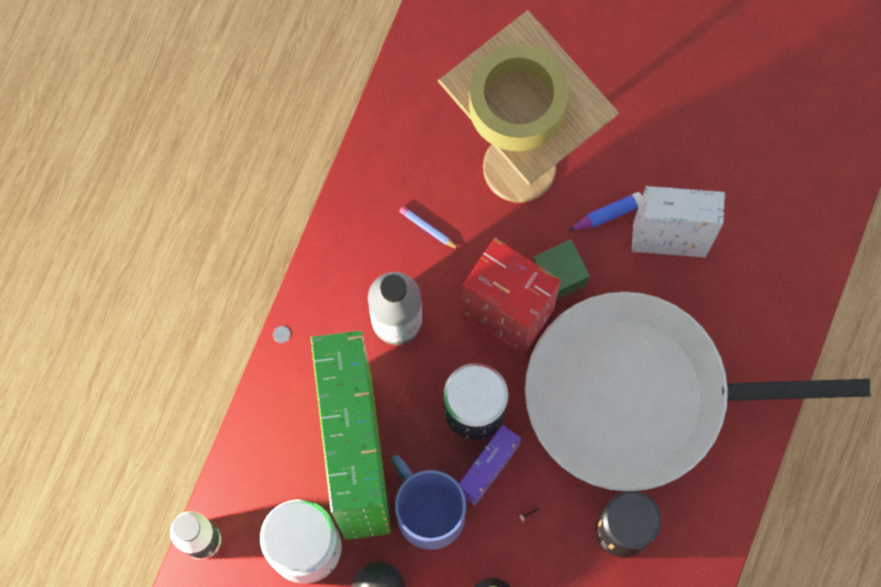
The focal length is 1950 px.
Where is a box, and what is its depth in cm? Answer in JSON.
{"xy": [351, 435], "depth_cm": 206.5}
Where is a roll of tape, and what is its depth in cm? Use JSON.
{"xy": [525, 64], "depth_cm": 213.8}
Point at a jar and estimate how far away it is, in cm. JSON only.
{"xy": [301, 541], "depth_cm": 219.3}
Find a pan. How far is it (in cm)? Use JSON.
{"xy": [640, 391], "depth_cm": 236.2}
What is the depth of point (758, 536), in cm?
302.0
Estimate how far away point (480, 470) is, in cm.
227.8
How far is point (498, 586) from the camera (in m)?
2.211
